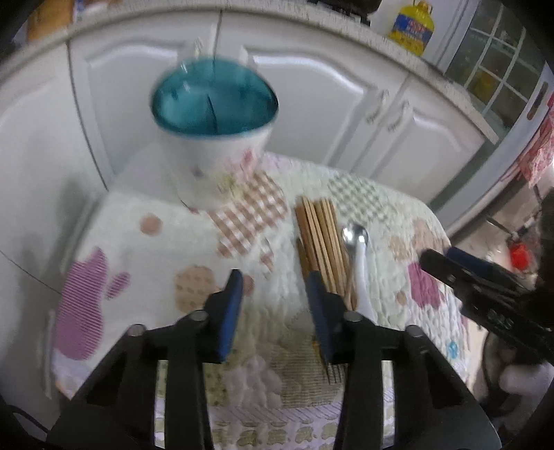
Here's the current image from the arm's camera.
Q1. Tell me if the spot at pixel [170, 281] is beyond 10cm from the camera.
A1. Yep.

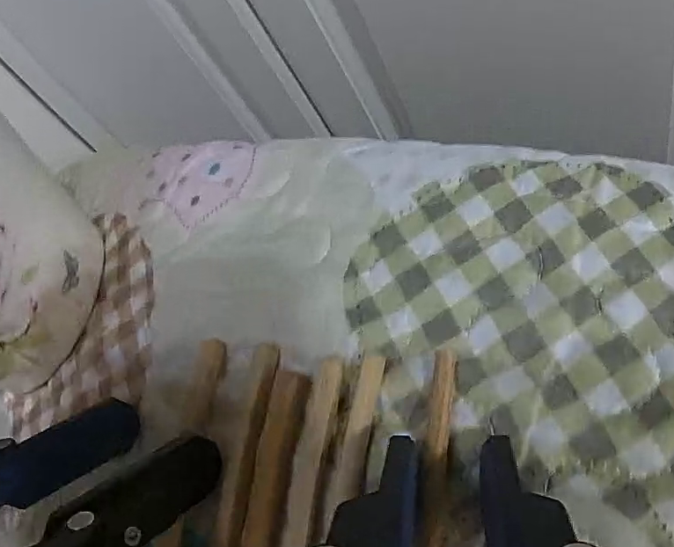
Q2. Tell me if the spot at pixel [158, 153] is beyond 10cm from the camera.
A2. Yep.

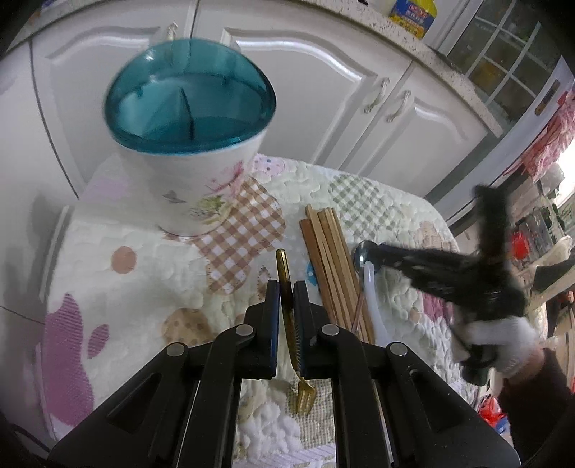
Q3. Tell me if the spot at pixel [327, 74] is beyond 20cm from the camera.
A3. Yep.

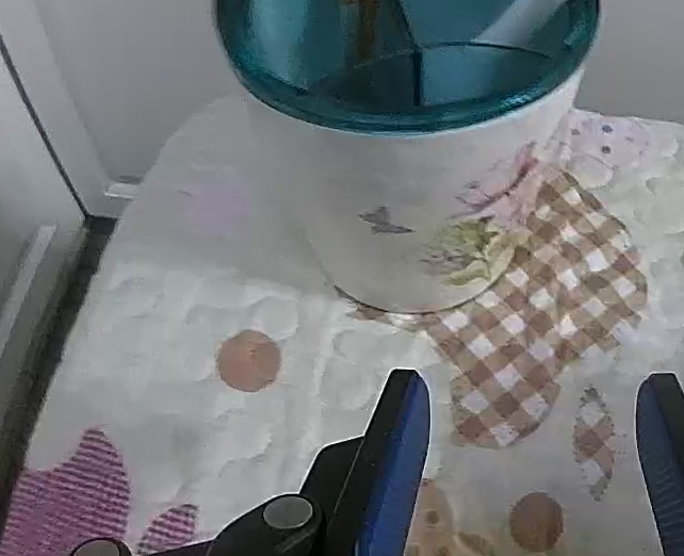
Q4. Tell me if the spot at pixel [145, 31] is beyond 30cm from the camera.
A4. Yep.

